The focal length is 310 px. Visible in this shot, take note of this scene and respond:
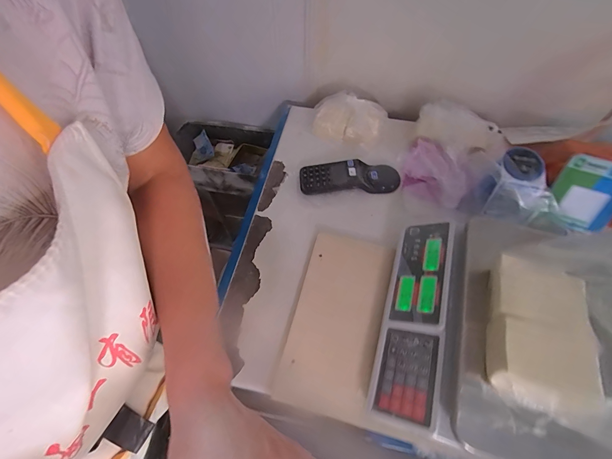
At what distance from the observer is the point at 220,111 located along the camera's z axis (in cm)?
98.3

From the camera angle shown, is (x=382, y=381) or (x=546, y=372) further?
(x=382, y=381)

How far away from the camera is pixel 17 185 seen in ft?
0.550

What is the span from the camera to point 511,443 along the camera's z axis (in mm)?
409

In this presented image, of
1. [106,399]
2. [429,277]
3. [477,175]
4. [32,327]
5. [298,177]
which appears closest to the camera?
[32,327]

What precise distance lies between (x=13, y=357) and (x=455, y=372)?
0.433m

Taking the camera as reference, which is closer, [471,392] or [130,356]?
[130,356]

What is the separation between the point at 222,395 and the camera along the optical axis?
271mm

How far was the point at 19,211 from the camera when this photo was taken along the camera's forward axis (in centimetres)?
17.3

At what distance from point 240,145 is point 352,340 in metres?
0.783

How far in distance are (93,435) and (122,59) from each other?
0.312m

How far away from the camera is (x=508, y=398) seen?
0.359m

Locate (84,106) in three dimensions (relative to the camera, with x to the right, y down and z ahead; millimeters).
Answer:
(-145, -81, 200)

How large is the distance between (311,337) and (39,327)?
0.406m

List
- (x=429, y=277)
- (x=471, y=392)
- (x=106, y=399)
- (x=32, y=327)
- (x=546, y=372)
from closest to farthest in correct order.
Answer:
(x=32, y=327), (x=106, y=399), (x=546, y=372), (x=471, y=392), (x=429, y=277)

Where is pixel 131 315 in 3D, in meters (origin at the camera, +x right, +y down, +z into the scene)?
(-0.152, 0.075, 0.265)

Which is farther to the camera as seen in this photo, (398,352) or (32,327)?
(398,352)

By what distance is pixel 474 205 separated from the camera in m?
0.620

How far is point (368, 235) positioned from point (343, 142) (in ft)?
0.871

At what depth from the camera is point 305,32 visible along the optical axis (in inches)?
27.83

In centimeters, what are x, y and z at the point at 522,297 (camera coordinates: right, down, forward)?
(26.3, 8.2, 37.0)

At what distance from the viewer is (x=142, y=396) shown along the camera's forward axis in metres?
0.355

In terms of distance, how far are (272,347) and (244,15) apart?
75.7 cm
